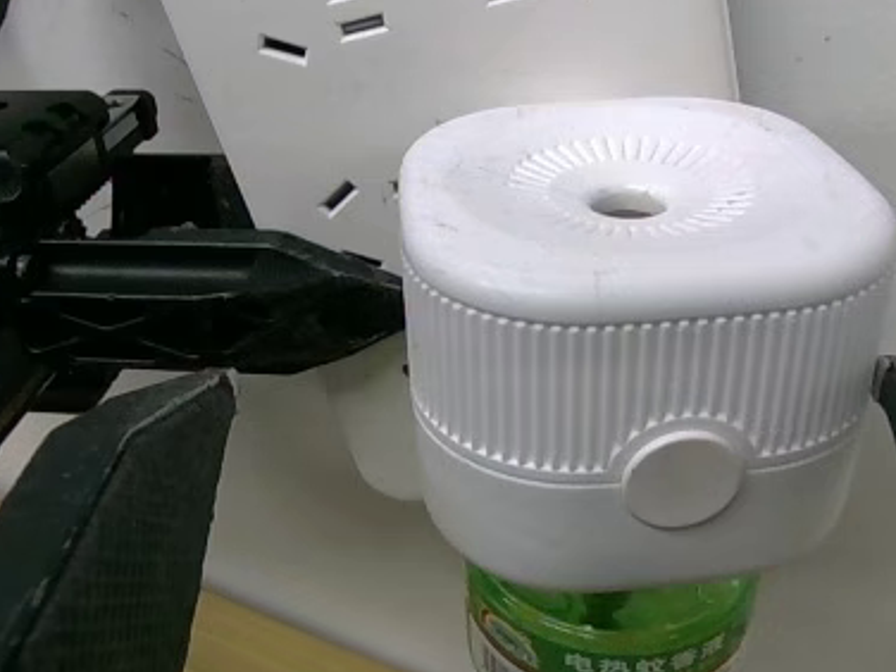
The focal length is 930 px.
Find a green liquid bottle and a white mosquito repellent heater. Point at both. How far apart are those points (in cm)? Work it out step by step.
Green liquid bottle: at (608, 644), depth ≈ 12.5 cm
White mosquito repellent heater: at (635, 349), depth ≈ 9.1 cm
Offset in the image plane ≈ 4.2 cm
Depth offset = 12.5 - 9.1 = 3.4 cm
Distance = sqrt(offset in the image plane^2 + depth offset^2) = sqrt(4.2^2 + 3.4^2) = 5.4 cm
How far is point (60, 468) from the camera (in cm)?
7.5
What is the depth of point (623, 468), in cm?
9.7
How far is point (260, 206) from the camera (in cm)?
16.3
